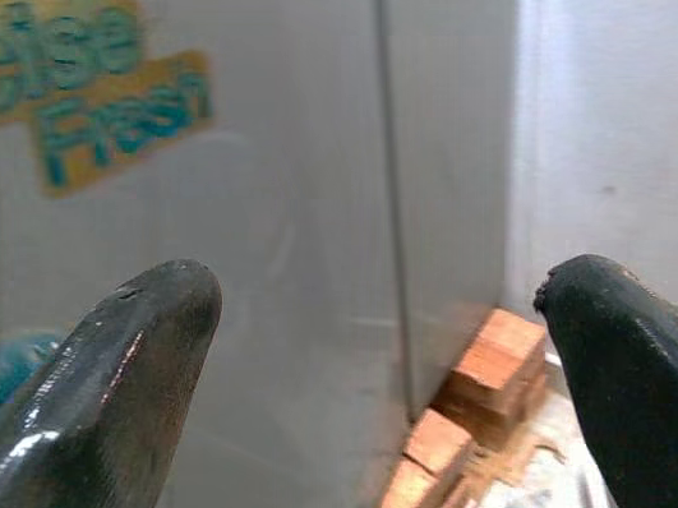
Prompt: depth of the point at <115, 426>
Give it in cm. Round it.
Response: The point at <115, 426> sits about 6 centimetres away.

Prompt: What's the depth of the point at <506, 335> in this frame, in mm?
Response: Approximately 973 millimetres.

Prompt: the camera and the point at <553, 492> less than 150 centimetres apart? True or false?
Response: true

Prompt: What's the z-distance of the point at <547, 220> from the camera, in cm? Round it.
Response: I'd say 92 centimetres.

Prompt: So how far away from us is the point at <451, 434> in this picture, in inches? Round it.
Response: About 33 inches from the camera.

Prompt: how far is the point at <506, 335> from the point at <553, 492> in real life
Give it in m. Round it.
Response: Just about 0.29 metres.

